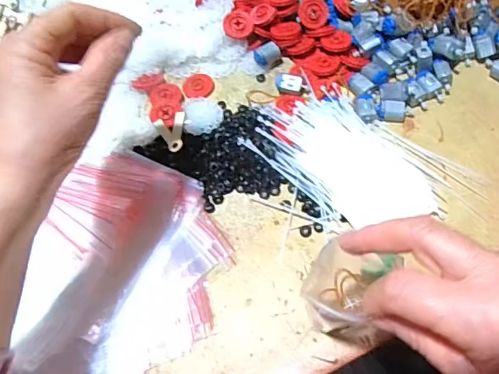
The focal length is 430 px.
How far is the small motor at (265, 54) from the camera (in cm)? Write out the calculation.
Endpoints: (255, 61), (280, 50)
Real size ≈ 3.0 cm
Apparent size = √((280 - 255)² + (61 - 50)²) = 27 px
Distance from the camera = focal length × real size / apparent size = 430 × 3.0 / 27 = 47.8 cm
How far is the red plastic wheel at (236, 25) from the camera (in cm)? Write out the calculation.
Endpoints: (222, 25), (253, 25)
Real size ≈ 3.4 cm
Apparent size = 253 - 222 = 31 px
Distance from the camera = focal length × real size / apparent size = 430 × 3.4 / 31 = 47.2 cm
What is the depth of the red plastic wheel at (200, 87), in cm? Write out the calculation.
Endpoints: (182, 86), (214, 86)
Real size ≈ 3.5 cm
Apparent size = 214 - 182 = 32 px
Distance from the camera = focal length × real size / apparent size = 430 × 3.5 / 32 = 47.0 cm
